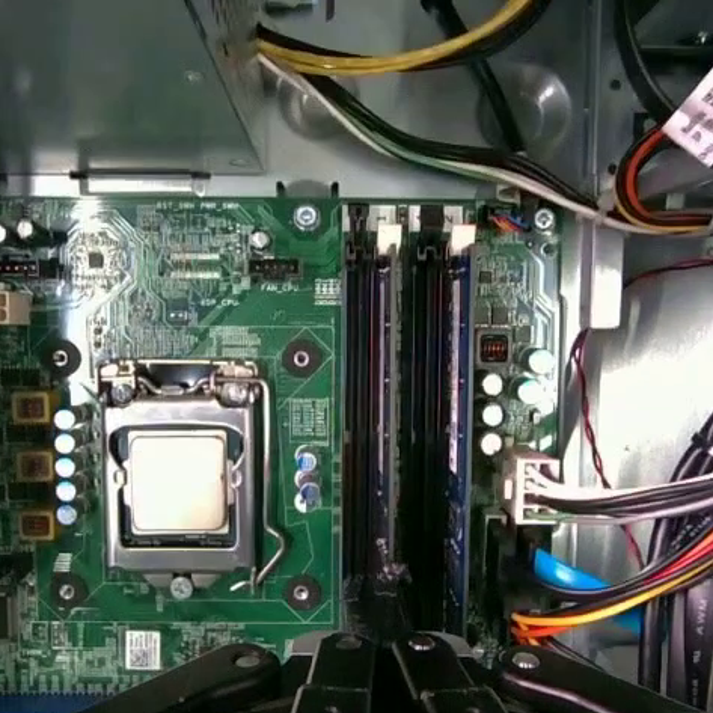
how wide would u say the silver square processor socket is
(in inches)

1.2

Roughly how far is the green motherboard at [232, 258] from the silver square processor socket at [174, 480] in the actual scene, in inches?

2.8

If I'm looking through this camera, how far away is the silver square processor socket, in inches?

7.2

